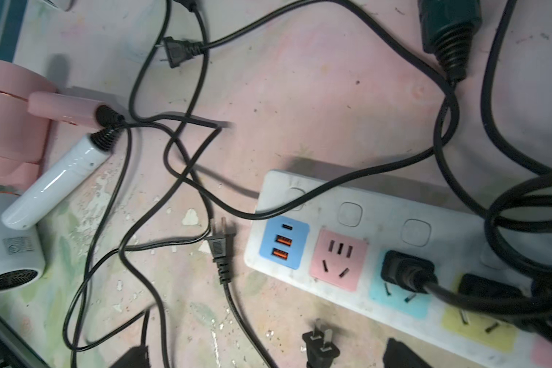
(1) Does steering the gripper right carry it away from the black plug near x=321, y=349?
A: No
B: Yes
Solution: A: No
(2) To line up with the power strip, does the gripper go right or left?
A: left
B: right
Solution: B: right
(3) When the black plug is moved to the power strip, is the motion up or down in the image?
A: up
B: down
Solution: A: up
